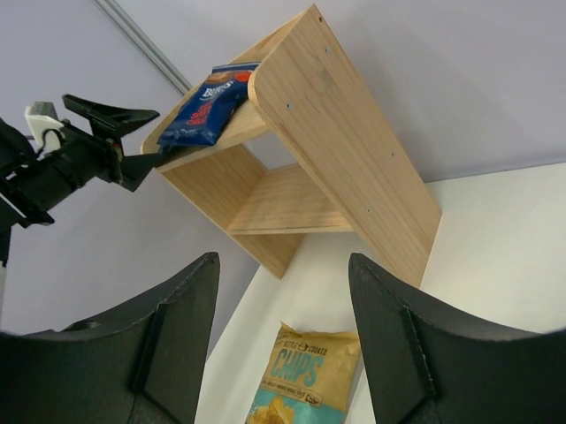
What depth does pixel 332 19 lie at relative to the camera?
0.617 meters

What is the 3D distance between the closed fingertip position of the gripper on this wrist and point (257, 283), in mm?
850

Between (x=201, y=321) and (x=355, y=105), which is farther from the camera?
(x=355, y=105)

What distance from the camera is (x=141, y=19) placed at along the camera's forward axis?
2.690 feet

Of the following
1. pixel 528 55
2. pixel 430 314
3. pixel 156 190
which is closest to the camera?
pixel 430 314

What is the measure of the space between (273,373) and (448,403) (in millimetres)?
632

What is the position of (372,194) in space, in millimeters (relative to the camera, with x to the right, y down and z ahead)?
(139, -34, 560)

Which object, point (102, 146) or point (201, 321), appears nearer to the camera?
point (201, 321)

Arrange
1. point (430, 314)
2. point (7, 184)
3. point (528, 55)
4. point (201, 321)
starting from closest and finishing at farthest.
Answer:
point (430, 314) < point (201, 321) < point (7, 184) < point (528, 55)

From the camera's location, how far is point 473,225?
25.88 inches

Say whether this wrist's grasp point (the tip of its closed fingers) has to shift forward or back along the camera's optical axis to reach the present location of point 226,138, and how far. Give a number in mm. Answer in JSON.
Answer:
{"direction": "forward", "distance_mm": 360}

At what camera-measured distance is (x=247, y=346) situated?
835mm

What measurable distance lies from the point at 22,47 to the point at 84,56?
0.113 meters

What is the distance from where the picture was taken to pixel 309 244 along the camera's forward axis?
949 mm

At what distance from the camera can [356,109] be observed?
0.543 metres

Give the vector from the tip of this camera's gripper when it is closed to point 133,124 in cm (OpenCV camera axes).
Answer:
(-21.0, -14.7, 32.8)

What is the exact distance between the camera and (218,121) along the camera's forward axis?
1.782ft

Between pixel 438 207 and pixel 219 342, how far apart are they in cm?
63.8

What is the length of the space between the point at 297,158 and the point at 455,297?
371 millimetres

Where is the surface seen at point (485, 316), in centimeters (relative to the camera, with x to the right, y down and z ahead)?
(31.1, 15.8, 53.7)

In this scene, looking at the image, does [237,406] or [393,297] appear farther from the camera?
[237,406]

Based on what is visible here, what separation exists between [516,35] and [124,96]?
809mm

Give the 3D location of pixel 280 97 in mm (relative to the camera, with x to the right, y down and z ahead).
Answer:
(-7, -150, 438)

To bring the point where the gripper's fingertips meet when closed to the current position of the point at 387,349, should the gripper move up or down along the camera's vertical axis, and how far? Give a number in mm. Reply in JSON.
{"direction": "down", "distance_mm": 17}

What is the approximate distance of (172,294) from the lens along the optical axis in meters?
0.097

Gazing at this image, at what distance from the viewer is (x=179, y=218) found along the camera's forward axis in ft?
2.990

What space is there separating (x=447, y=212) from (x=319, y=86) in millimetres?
410
